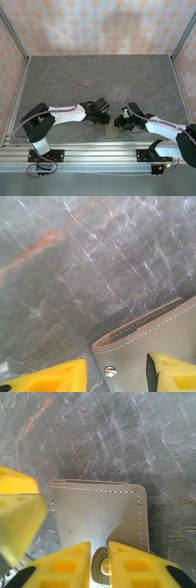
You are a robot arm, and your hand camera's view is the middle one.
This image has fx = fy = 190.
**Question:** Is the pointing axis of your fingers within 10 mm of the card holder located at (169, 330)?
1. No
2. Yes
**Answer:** 1. No

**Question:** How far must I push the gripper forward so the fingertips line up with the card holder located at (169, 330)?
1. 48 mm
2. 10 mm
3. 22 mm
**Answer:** 3. 22 mm

